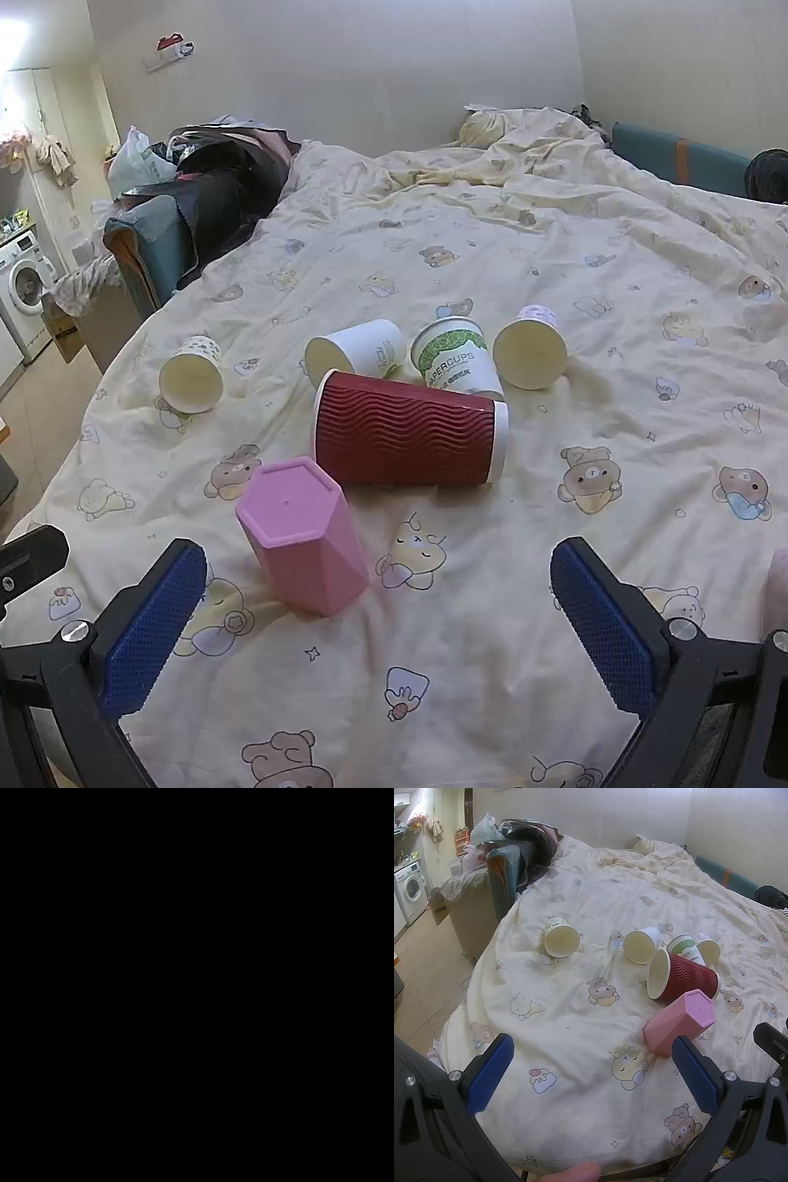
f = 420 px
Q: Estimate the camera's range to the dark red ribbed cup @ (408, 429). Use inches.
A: 10.8 in
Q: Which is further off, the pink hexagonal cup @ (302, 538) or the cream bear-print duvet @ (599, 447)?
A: The cream bear-print duvet
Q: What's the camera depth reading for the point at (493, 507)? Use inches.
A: 11.2 in
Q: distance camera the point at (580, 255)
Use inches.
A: 23.1 in
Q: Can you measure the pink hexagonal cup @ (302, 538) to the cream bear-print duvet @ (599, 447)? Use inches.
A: 9.8 in
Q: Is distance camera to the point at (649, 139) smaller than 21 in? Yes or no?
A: No
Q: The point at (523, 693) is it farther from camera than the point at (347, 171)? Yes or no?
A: No
